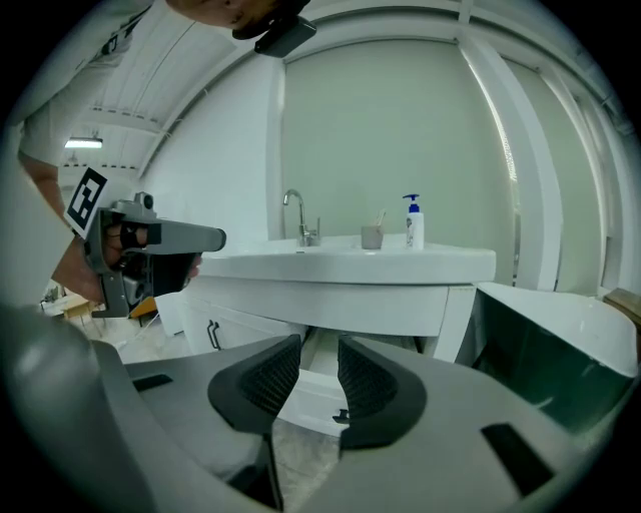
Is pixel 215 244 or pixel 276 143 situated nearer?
pixel 215 244

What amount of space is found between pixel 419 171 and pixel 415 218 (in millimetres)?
547

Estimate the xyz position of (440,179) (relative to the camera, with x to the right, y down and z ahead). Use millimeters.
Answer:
(656, -430, 647)

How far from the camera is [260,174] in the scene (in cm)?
82.2

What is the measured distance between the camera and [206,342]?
18.11 inches

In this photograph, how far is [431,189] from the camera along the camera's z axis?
26.54 inches

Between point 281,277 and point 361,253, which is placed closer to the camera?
point 361,253

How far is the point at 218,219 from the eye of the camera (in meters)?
0.996

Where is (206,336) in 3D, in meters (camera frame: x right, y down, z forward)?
(-0.430, 0.296, 0.448)

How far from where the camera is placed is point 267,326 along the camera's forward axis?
1.048ft

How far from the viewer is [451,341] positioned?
199mm

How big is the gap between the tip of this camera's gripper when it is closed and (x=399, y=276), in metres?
0.163

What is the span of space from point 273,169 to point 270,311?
893 mm

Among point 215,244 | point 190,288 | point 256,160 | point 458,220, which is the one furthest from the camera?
point 256,160

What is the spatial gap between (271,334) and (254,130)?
120.1cm

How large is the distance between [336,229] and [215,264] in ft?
2.197

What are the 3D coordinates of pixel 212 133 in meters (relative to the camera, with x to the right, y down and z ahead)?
(-0.981, -1.124, 0.951)

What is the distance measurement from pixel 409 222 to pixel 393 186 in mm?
468

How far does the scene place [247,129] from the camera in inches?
32.17

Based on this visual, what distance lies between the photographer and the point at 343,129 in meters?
0.765

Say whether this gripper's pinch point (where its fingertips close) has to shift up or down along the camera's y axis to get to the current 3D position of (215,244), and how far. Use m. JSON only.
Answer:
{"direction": "up", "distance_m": 0.067}

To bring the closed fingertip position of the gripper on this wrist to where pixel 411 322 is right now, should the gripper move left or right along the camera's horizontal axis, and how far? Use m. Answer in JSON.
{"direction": "right", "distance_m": 0.160}

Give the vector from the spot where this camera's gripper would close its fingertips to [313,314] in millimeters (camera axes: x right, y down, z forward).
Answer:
(-7, 55, 171)

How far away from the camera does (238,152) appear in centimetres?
86.2

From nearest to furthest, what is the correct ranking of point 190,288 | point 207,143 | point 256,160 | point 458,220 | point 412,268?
point 412,268 < point 190,288 < point 458,220 < point 256,160 < point 207,143

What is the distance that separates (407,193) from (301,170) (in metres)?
0.650

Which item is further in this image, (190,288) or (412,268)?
(190,288)
